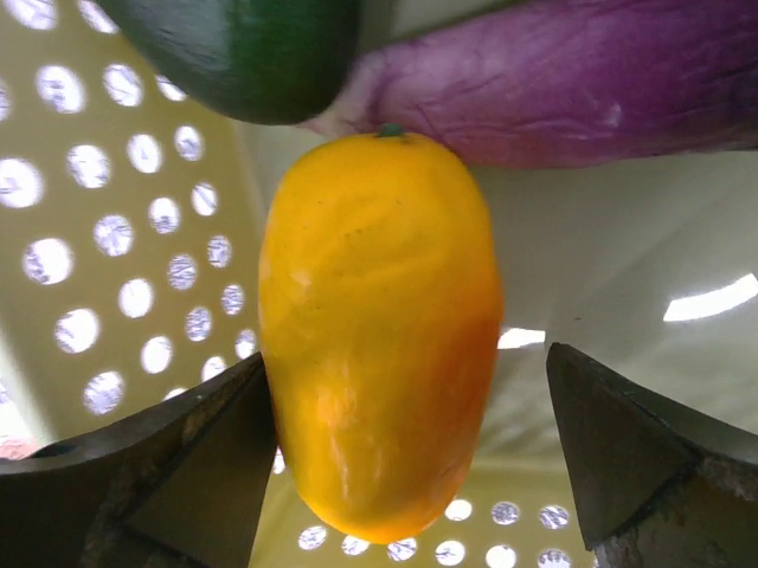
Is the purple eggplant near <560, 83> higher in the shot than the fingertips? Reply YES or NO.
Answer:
YES.
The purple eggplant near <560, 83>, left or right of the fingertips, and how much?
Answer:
For the purple eggplant near <560, 83>: 2.7 centimetres to the right.
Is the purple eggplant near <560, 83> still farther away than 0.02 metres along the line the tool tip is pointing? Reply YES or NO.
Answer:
NO
